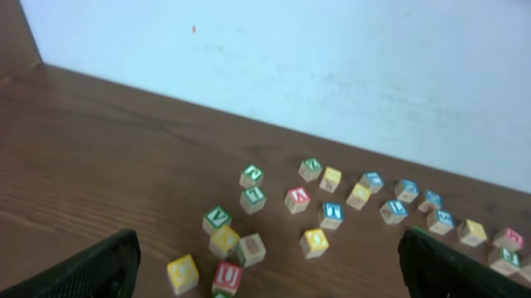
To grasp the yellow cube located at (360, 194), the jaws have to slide right.
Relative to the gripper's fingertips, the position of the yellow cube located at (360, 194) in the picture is higher.
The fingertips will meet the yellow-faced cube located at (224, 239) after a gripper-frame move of 6 cm to the left, 20 cm down and 21 cm forward.
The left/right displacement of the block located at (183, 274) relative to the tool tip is 10 cm to the left.
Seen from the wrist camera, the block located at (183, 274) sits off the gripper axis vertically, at 21 cm down.
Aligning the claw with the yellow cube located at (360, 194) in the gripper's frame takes 17 cm to the right and 21 cm down.
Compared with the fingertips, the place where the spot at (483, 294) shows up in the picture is lower.
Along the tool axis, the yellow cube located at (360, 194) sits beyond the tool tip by 33 cm.
